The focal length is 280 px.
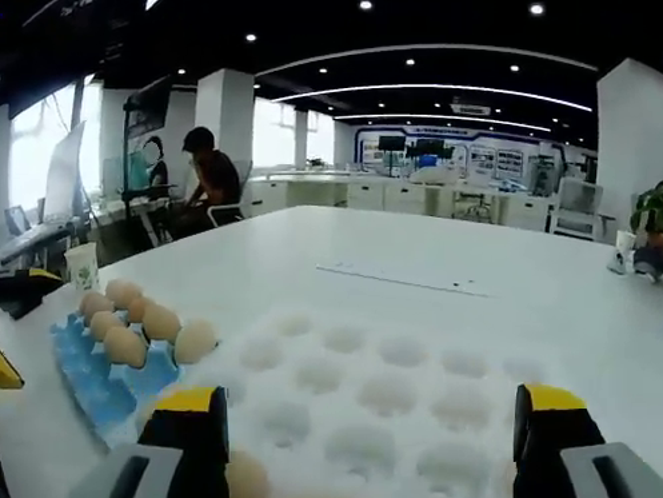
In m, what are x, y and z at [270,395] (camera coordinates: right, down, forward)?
(-0.044, 0.097, 0.168)

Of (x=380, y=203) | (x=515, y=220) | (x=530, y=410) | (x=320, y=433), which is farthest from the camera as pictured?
(x=380, y=203)

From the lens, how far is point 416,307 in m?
0.341

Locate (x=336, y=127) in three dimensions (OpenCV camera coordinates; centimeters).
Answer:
(6.1, -283.1, 614.6)

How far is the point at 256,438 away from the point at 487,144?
6630 millimetres

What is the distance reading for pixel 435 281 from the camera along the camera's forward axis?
418 millimetres

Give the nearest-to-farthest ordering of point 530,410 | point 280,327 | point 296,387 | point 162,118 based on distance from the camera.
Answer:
1. point 530,410
2. point 296,387
3. point 280,327
4. point 162,118

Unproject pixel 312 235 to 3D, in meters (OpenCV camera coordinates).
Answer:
(-0.046, -0.033, 0.689)

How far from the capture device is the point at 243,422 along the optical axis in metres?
0.144

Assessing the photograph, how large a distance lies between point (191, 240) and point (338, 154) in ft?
19.668

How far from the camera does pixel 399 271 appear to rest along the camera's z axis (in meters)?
0.459

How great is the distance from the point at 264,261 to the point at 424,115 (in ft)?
20.681

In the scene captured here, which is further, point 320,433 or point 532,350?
point 532,350

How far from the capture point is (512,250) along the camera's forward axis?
555 mm

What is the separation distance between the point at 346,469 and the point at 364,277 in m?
0.337

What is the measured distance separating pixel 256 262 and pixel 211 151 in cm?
170.8

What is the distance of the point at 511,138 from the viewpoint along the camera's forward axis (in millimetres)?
4929

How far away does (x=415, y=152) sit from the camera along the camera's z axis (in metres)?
5.305

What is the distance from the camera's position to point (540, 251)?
0.542 m

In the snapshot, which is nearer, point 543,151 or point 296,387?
point 296,387

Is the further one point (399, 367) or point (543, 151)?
point (543, 151)

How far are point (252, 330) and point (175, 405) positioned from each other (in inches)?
6.28

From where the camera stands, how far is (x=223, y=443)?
71 millimetres
